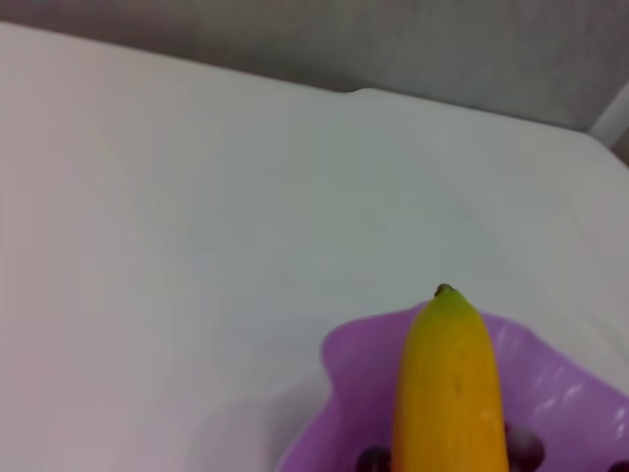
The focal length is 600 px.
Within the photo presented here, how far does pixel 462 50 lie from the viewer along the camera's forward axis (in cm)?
65.8

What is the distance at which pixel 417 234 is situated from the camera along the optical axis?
435mm

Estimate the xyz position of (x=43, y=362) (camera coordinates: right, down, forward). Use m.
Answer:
(-0.107, 0.050, 0.246)

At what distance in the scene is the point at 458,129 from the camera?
62.5 centimetres

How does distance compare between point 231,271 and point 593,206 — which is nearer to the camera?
point 231,271

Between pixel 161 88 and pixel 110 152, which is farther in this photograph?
pixel 161 88

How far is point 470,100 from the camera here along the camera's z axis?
2.403ft

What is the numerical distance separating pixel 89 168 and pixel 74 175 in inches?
0.46

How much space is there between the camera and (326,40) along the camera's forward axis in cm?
59.1

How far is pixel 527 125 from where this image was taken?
74.3 centimetres

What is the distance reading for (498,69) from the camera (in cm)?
70.1

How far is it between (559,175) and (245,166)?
39.9 cm

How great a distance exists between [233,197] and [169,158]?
0.047 meters

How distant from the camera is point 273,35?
0.570m

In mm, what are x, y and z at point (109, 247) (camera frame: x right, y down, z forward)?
(-100, 4, 304)

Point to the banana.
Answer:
(447, 384)

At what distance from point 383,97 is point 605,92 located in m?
0.371

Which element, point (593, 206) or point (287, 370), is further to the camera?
point (593, 206)
